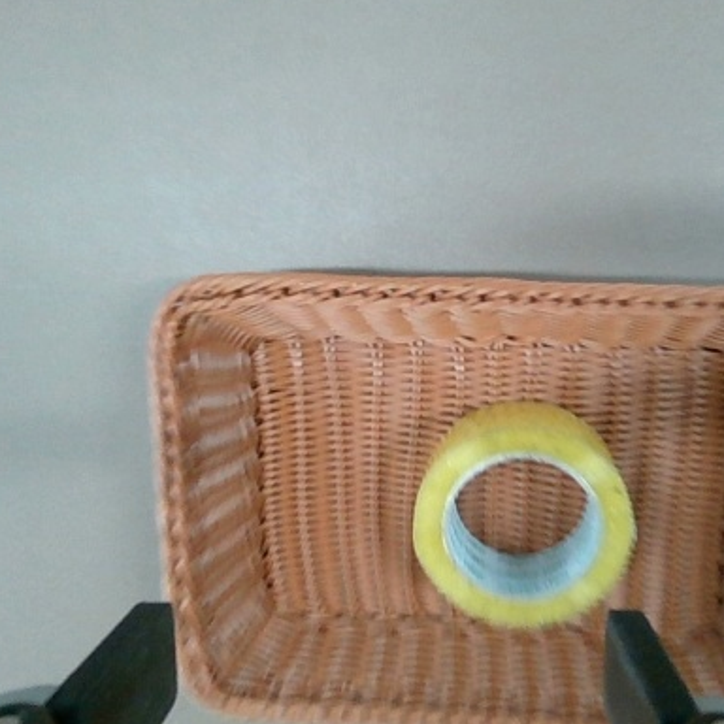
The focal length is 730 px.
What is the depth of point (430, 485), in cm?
37.8
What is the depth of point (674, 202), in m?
0.39
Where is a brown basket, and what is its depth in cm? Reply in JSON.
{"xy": [312, 389], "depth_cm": 42.2}
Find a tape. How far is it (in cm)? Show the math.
Position in the image: (542, 587)
Edge pixels: (524, 402), (524, 626)
Apparent size = 626 - 402 = 224 px
Real size ~ 12.0 cm
Depth = focal length * real size / apparent size = 730 * 12.0 / 224 = 39.1 cm
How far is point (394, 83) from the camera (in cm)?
38.7
